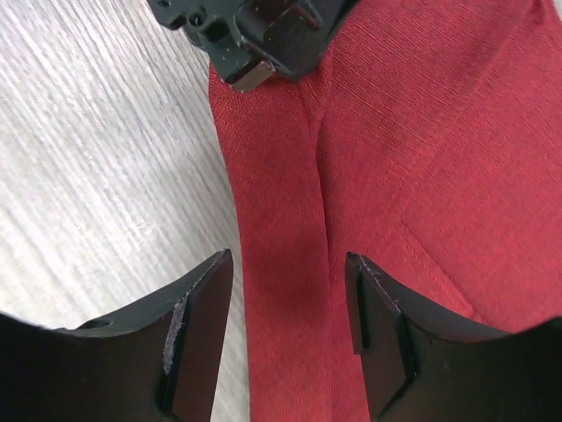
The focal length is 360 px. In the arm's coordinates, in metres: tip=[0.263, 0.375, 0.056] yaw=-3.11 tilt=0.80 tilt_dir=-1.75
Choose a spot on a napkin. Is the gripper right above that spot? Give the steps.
Napkin: at (443, 157)
Going straight down, the gripper lands at: (280, 254)
Error right in the picture ≈ 0.091 m
Error up in the picture ≈ 0.047 m
Picture right, in the arm's axes = (cos(yaw), sin(yaw)) = (cos(-3.11), sin(-3.11)) = (-1.000, -0.032)
Picture up, in the arm's axes = (-sin(yaw), cos(yaw)) = (0.032, -1.000)
Move = error right × picture right + error up × picture up = 0.091 × (-1.000, -0.032) + 0.047 × (0.032, -1.000) = (-0.089, -0.050) m
Target = tip + move = (0.263, 0.375) + (-0.089, -0.050) = (0.174, 0.325) m
Length of the move = √((-0.089)² + (-0.050)²) = 0.102 m
Lined up (within 0.02 m)? 0.102 ≥ 0.02, so no
